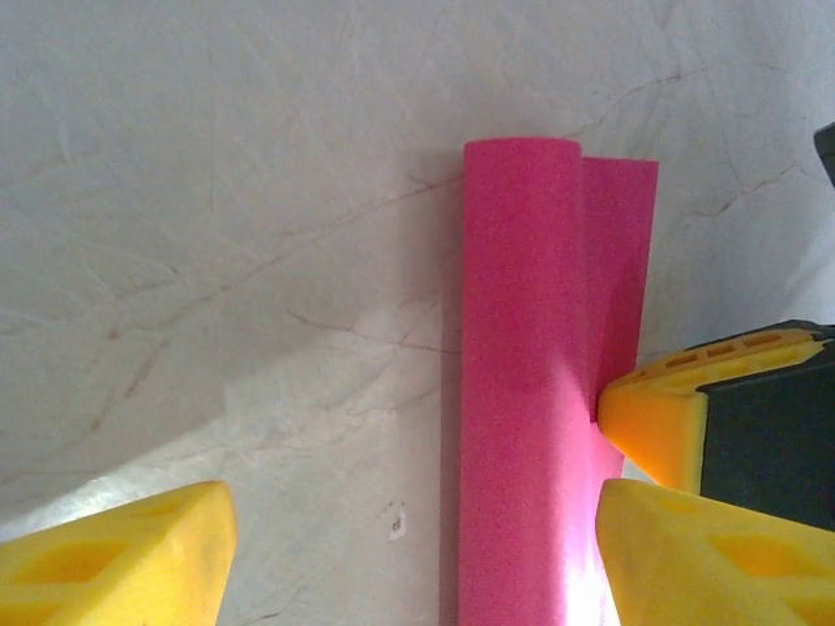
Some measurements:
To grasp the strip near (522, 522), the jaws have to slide right.
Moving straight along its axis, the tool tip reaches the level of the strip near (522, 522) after 24 mm.
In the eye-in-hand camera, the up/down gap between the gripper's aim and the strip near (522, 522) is 30 mm down.
